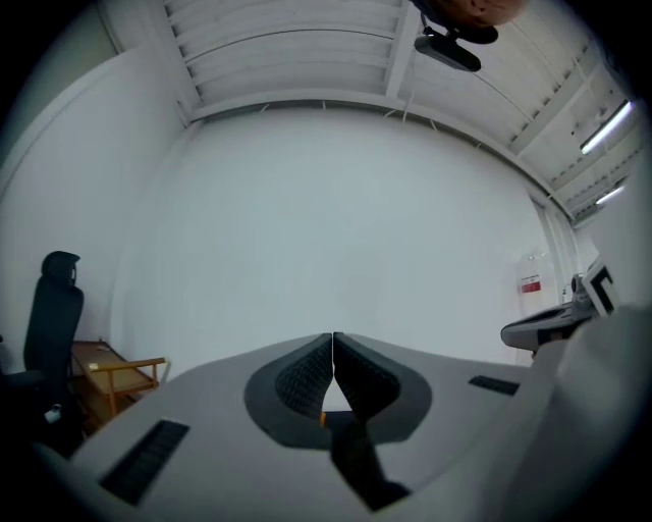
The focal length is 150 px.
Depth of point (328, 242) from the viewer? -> I'd say 26.9 inches.
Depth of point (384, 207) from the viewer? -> I'd say 29.9 inches.
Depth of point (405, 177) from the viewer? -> I'd say 33.1 inches.
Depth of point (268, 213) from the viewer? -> I'd say 28.0 inches.
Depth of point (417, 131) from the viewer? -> I'd say 41.9 inches.
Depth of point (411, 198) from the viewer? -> I'd say 31.2 inches.
